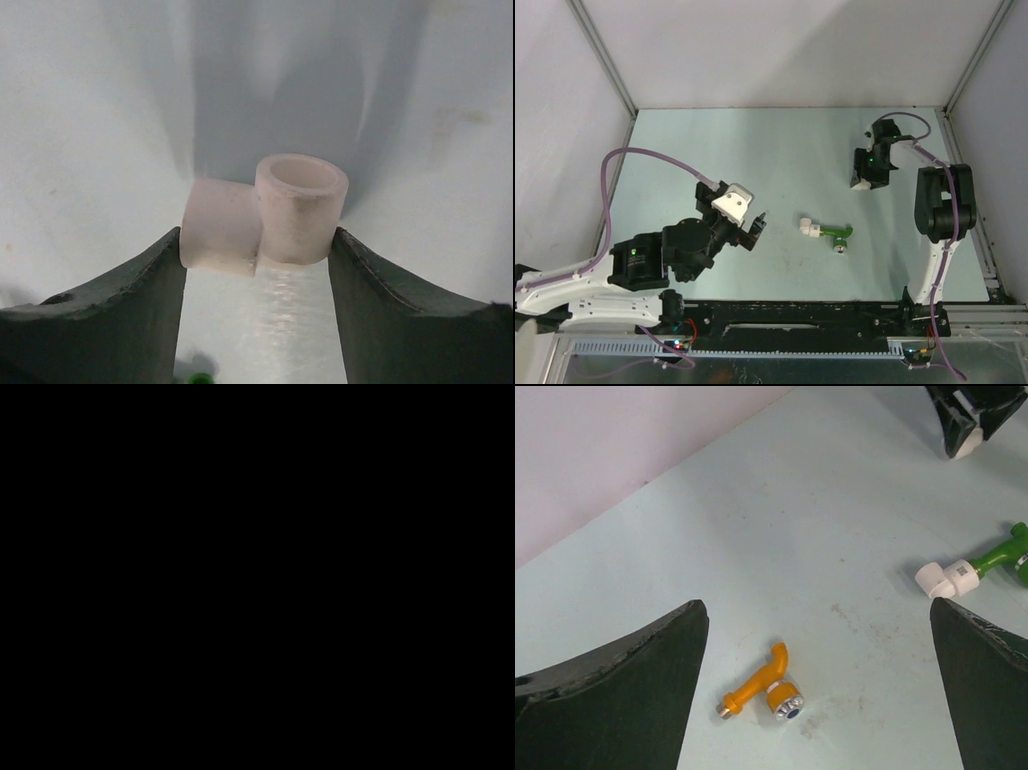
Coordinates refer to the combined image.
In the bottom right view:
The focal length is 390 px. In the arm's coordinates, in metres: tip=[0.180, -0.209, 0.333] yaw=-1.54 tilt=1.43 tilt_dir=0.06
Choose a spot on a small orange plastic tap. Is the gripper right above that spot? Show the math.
Small orange plastic tap: at (755, 684)
Where the gripper would land: (884, 727)
Gap right in the picture ≈ -0.147 m
Gap up in the picture ≈ 0.051 m
Picture right, in the arm's axes = (cos(yaw), sin(yaw)) = (cos(-1.54), sin(-1.54)) = (0.031, -1.000)
Picture up, in the arm's axes = (-sin(yaw), cos(yaw)) = (1.000, 0.031)
Move = gap right × picture right + gap up × picture up = -0.147 × (0.031, -1.000) + 0.051 × (1.000, 0.031) = (0.046, 0.149) m
Goal = tip + move = (0.180, -0.209) + (0.046, 0.149) = (0.226, -0.060) m
Distance to move = √(0.046² + 0.149²) = 0.156 m
Lined up (within 0.02 m)? 0.156 ≥ 0.02, so no
